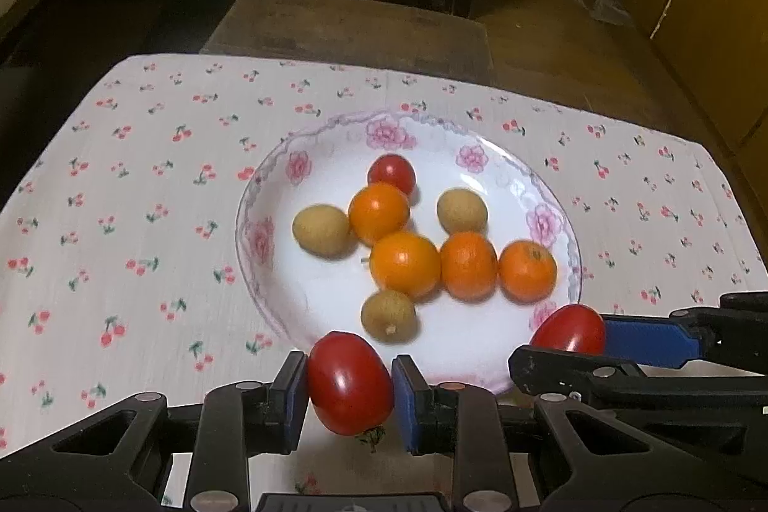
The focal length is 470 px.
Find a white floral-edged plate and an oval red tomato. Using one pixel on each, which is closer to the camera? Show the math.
White floral-edged plate: at (305, 294), depth ≈ 23.1 cm
Oval red tomato: at (349, 384), depth ≈ 14.0 cm
Depths: 14.0 < 23.1
Answer: oval red tomato
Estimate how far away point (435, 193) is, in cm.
28.4
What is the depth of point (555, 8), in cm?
110.8
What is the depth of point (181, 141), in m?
0.298
